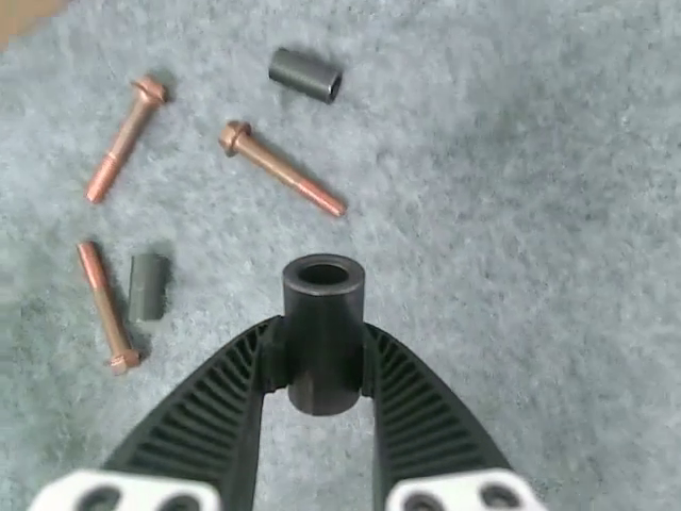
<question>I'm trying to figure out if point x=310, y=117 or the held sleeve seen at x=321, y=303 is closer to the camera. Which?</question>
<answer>The held sleeve seen at x=321, y=303 is closer.</answer>
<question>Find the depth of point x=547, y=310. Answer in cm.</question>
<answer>Depth: 24.4 cm.</answer>
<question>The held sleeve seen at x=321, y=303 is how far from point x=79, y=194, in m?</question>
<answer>My estimate is 0.222 m.</answer>
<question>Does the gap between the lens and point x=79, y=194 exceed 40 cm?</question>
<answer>no</answer>
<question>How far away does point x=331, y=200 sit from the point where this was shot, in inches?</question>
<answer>Maybe 9.8 in.</answer>
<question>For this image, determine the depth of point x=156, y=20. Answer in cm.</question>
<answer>I'd say 26.5 cm.</answer>
